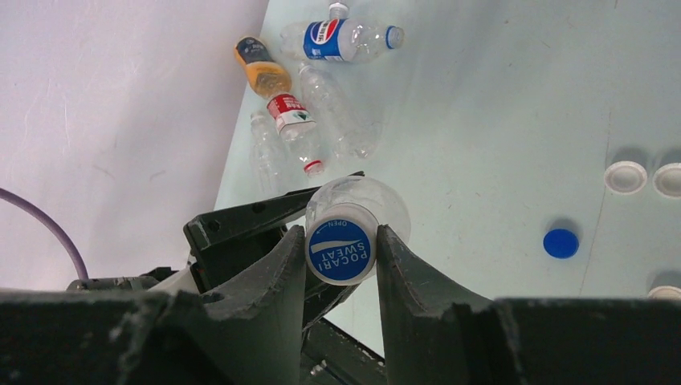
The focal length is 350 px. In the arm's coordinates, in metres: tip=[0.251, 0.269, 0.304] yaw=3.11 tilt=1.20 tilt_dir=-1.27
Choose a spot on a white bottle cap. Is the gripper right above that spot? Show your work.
White bottle cap: pixel (341, 234)
Going straight down, the gripper lands at: (521, 247)
Offset right in the image ~ 0.012 m (measured parallel to the ground, though from here the point appears left of the landing spot)
Offset up in the image ~ -0.001 m
Image right, in the arm's axes = (cos(yaw), sin(yaw)) = (cos(3.11), sin(3.11)) = (-1.000, 0.032)
Image up, in the arm's axes = (-sin(yaw), cos(yaw)) = (-0.032, -1.000)
Move = offset right * image right + offset up * image up = 0.012 * (-1.000, 0.032) + (-0.001) * (-0.032, -1.000) = (-0.012, 0.001) m
Target = tip + move = (0.251, 0.269) + (-0.012, 0.001) = (0.239, 0.270) m
Distance to move = sqrt((-0.012)**2 + 0.001**2) = 0.012 m
Lined up (within 0.02 m)? 0.012 < 0.02, so yes
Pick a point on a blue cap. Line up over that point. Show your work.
Blue cap: pixel (561, 242)
Going straight down, the gripper lands at: (521, 247)
Offset right in the image ~ 0.039 m
Offset up in the image ~ 0.004 m
Image right, in the arm's axes = (cos(yaw), sin(yaw)) = (cos(3.11), sin(3.11)) = (-1.000, 0.032)
Image up, in the arm's axes = (-sin(yaw), cos(yaw)) = (-0.032, -1.000)
Move = offset right * image right + offset up * image up = 0.039 * (-1.000, 0.032) + 0.004 * (-0.032, -1.000) = (-0.039, -0.003) m
Target = tip + move = (0.251, 0.269) + (-0.039, -0.003) = (0.212, 0.266) m
Distance to move = sqrt((-0.039)**2 + (-0.003)**2) = 0.039 m
Already lined up (within 0.02 m)? 0.039 >= 0.02, so no
